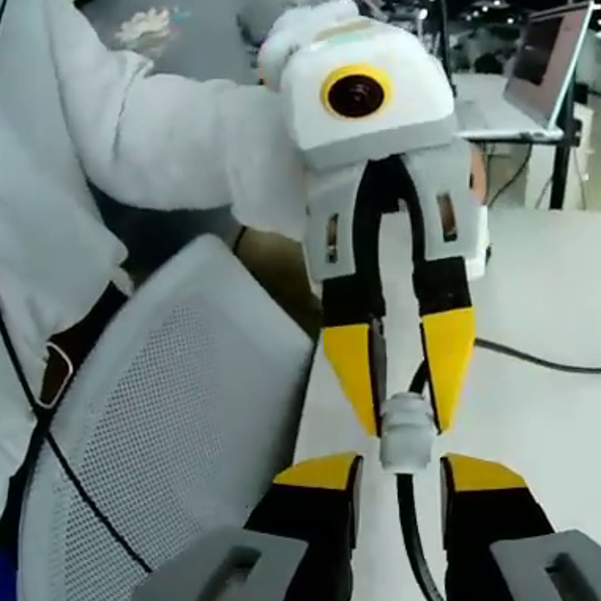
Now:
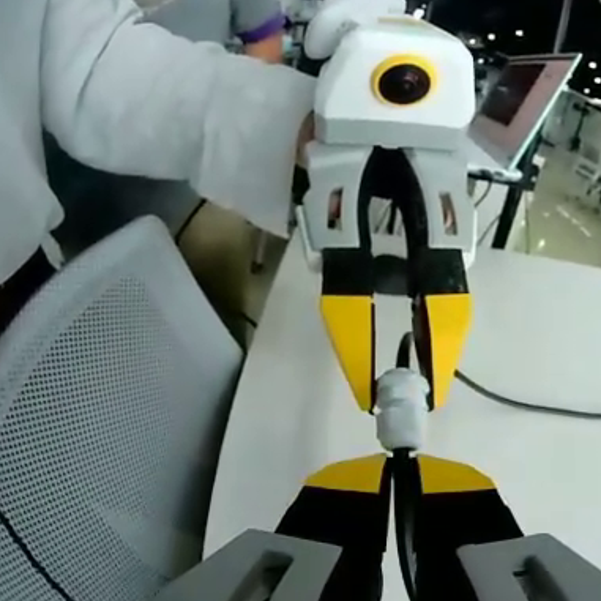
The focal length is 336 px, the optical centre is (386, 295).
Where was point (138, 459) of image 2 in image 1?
[218, 453]
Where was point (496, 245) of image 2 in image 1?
[553, 206]
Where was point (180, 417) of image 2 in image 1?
[257, 411]
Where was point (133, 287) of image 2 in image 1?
[199, 303]
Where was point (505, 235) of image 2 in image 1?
[561, 195]
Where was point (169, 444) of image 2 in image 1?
[247, 436]
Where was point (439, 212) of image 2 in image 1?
moved
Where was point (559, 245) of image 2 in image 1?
out of view
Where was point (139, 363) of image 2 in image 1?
[213, 368]
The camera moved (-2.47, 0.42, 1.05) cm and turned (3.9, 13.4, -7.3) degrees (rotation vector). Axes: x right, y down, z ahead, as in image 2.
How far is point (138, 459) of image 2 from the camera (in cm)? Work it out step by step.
Match in image 1: (218, 453)
Lens distortion: too large to triangulate
Depth ≈ 17.4 cm
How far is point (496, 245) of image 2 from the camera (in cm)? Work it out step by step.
Match in image 1: (553, 206)
Lens distortion: too large to triangulate
Depth ≈ 72.8 cm
